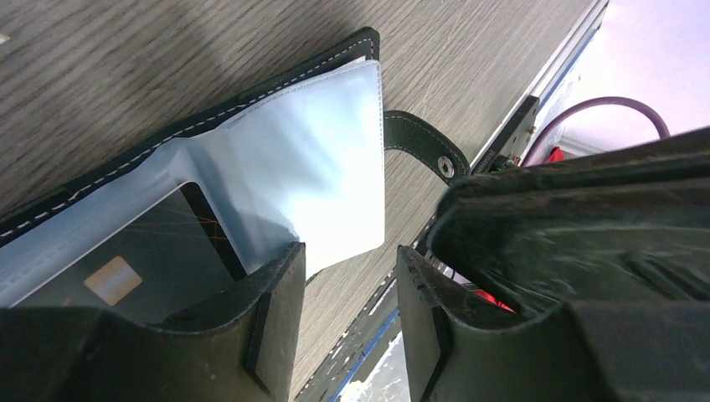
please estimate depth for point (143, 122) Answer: 8.5 cm
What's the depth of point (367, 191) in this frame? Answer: 15.2 cm
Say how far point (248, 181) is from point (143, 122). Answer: 3.3 cm
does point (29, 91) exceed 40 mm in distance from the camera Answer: yes
